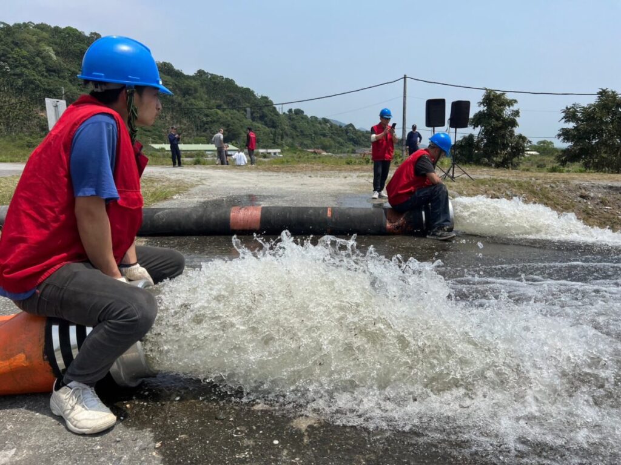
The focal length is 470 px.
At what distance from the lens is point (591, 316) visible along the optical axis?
344 cm

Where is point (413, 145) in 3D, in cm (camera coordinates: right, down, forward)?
(365, -311, 1653)

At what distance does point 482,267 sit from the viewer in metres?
5.00

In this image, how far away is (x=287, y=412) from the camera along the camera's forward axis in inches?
91.0

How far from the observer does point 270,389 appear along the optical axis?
2.50 m

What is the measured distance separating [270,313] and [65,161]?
1.27 metres

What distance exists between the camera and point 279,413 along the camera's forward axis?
2307mm

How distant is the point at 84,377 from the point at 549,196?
34.7 ft

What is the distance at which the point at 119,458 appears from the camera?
77.6 inches

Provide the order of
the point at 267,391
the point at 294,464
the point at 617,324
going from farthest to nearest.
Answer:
the point at 617,324, the point at 267,391, the point at 294,464

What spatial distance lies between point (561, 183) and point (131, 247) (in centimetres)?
1116

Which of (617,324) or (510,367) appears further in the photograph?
(617,324)

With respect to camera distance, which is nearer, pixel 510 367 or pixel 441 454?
pixel 441 454

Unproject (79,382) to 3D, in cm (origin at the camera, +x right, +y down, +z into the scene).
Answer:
(-110, 71, 222)

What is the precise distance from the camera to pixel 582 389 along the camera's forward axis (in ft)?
8.10

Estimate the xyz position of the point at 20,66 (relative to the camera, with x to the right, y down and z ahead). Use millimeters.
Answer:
(-43722, -25043, 70375)

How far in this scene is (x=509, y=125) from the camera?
25.2m

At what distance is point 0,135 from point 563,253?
5930cm

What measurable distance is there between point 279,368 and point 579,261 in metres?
4.24

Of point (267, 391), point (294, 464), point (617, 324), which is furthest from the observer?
point (617, 324)

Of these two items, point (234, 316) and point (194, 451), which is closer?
point (194, 451)

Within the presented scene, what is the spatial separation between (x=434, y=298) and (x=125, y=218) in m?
1.81

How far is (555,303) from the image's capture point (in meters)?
3.74
